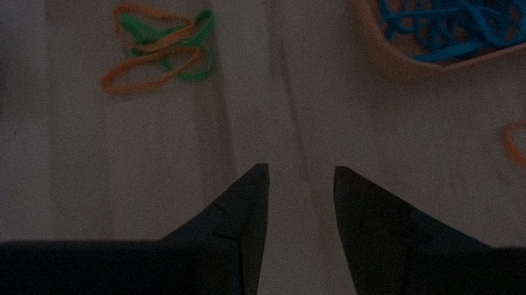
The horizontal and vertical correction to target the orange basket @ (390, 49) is 0.045 m right and 0.036 m up.
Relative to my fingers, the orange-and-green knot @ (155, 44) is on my left.
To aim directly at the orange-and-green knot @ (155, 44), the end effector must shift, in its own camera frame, up.
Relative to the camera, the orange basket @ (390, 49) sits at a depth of 0.151 m.
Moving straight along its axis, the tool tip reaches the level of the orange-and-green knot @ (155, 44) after 0.134 m.
